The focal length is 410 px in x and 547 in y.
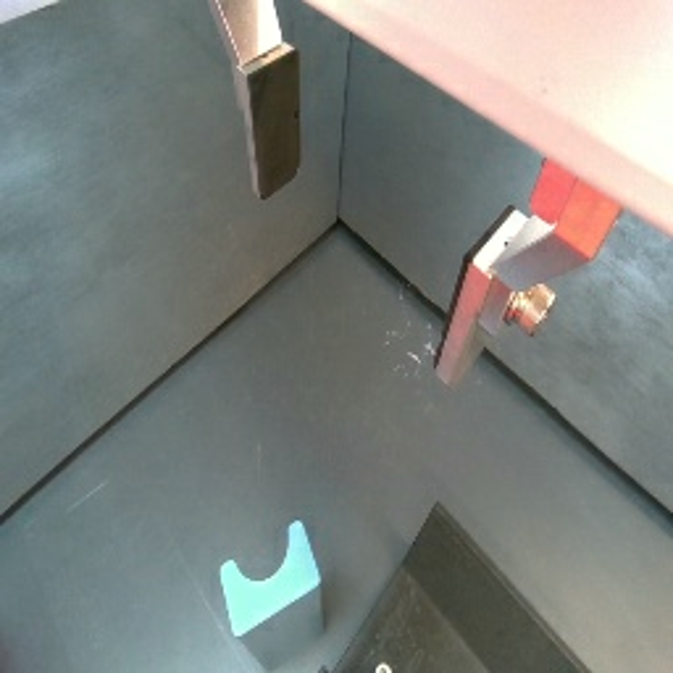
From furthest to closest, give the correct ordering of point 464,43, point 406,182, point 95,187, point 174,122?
point 406,182 → point 174,122 → point 95,187 → point 464,43

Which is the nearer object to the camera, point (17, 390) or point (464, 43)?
point (464, 43)

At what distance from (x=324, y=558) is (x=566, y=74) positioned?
0.839 ft

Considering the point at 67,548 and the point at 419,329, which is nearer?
the point at 67,548

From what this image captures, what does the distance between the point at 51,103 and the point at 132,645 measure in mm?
277

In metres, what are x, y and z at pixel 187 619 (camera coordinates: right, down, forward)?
(-0.089, 0.132, 0.257)

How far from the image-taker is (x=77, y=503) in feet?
0.956

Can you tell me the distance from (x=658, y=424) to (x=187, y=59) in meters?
0.405

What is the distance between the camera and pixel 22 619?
0.258 m

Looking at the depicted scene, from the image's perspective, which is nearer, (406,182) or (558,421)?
(558,421)

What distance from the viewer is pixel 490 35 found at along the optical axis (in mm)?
69

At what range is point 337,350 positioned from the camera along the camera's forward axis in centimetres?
35.1

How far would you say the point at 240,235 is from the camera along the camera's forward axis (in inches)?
14.21

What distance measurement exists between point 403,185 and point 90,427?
0.301 meters

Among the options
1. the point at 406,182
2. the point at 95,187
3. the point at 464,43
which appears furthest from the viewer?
the point at 406,182

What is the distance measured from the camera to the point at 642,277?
284 millimetres

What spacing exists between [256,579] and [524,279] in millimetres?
230

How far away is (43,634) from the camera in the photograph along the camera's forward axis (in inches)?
9.99

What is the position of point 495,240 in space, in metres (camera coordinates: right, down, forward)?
(0.047, -0.021, 0.116)

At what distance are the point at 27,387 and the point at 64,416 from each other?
0.028 meters

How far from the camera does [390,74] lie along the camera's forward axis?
38.0 cm

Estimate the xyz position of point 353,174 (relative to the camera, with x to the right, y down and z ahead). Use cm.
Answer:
(2.5, -12.2, 40.5)

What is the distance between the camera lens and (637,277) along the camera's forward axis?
0.285 meters
